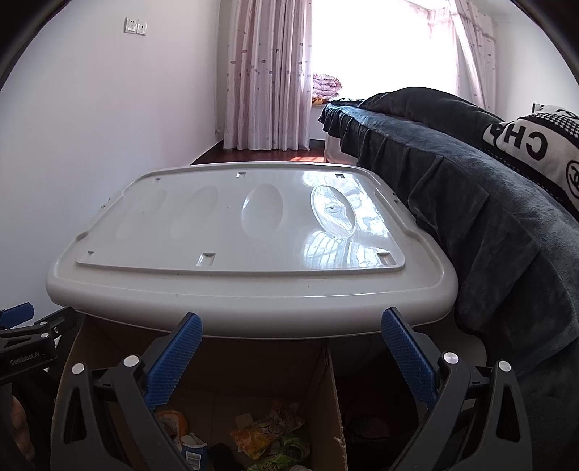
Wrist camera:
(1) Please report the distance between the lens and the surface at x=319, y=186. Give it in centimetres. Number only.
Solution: 44.2
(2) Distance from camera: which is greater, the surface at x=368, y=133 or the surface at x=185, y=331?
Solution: surface at x=368, y=133
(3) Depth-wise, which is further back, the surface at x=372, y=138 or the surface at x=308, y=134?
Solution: surface at x=308, y=134
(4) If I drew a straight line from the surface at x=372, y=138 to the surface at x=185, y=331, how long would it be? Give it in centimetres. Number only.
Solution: 65.6
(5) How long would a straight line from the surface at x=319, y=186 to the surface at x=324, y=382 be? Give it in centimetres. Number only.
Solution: 35.9
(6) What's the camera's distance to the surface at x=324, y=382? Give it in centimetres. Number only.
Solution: 23.1
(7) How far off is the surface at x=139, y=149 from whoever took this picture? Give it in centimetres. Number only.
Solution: 76.2
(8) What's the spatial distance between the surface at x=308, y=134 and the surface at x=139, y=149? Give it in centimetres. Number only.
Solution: 154.5
